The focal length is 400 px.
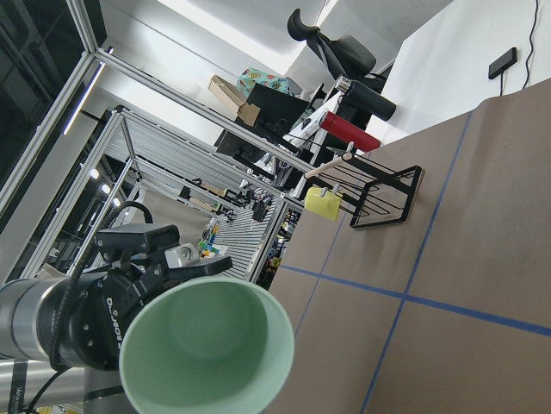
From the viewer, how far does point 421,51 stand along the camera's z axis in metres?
1.472

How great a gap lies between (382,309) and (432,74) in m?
0.865

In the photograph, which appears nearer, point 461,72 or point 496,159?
point 496,159

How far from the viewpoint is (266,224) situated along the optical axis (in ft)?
6.875

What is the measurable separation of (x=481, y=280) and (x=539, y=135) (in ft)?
0.783

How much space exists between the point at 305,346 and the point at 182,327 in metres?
0.790

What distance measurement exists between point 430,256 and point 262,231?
143.8 cm

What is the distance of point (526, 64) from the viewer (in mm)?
878

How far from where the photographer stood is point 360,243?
98.1 centimetres

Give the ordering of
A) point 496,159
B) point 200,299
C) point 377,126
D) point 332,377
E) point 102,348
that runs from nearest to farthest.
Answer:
point 200,299
point 102,348
point 496,159
point 332,377
point 377,126

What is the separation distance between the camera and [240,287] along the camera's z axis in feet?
0.883

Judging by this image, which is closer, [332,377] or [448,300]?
[448,300]

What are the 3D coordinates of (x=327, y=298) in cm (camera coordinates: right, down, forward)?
(13.1, 23.6, 100.7)

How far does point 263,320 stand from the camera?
26.3 cm

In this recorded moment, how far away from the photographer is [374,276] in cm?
85.4

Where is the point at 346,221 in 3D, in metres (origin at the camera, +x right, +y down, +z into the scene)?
(0.200, 0.044, 1.123)

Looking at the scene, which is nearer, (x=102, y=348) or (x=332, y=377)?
(x=102, y=348)

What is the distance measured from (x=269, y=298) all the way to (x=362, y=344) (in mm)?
618

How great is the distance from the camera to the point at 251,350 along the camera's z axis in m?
0.268

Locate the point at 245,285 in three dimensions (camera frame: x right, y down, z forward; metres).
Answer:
(-0.018, 0.048, 0.238)

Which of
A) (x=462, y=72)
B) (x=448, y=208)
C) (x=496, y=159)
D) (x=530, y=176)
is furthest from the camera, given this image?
(x=462, y=72)

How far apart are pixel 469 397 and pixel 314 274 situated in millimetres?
662

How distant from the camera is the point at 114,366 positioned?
0.304 meters
